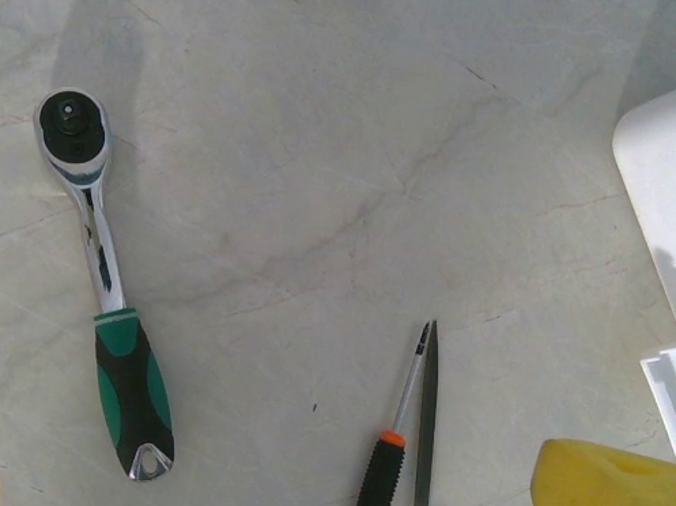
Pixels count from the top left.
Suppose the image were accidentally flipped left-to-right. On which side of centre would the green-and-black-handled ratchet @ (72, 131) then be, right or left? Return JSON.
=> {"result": "right"}
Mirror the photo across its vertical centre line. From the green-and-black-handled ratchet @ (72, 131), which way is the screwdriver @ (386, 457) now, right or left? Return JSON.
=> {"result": "left"}
